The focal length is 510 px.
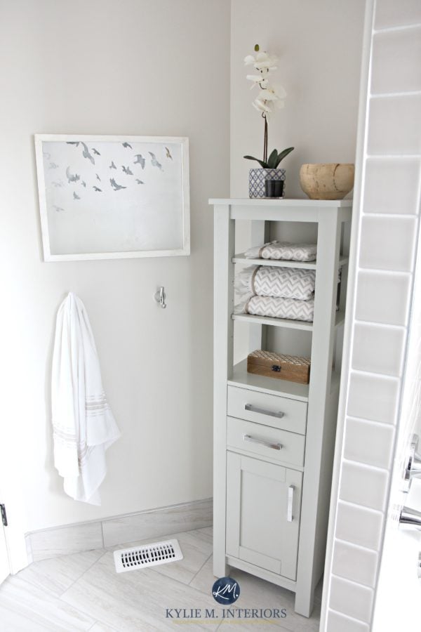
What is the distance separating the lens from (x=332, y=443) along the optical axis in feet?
5.88

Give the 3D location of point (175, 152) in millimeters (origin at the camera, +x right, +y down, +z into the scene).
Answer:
(-136, -631, 1966)

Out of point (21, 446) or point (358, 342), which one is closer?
point (358, 342)

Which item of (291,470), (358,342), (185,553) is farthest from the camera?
(185,553)

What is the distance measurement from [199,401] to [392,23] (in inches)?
70.9

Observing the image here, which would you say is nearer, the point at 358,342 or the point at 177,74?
the point at 358,342

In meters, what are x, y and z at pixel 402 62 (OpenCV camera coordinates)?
(0.25, -0.33, 0.66)

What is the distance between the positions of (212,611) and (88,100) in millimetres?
1924

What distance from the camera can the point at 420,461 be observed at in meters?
1.09

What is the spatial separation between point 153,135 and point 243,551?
1631 millimetres

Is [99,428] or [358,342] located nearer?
[358,342]

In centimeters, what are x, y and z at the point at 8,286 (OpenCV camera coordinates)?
(-74, -11, 188)

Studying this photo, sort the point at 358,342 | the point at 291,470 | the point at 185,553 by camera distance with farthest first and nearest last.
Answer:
the point at 185,553 > the point at 291,470 > the point at 358,342

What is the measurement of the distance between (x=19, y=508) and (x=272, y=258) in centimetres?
143

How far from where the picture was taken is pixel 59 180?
6.06ft

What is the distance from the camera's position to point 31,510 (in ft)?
6.91

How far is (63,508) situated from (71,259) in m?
1.05

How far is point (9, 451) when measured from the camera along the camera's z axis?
6.52 feet

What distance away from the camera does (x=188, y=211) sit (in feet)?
6.62

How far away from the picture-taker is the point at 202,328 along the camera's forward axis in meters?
2.20

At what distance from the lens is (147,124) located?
1925 mm

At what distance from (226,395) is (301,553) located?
62cm

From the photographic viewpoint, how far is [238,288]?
206 cm
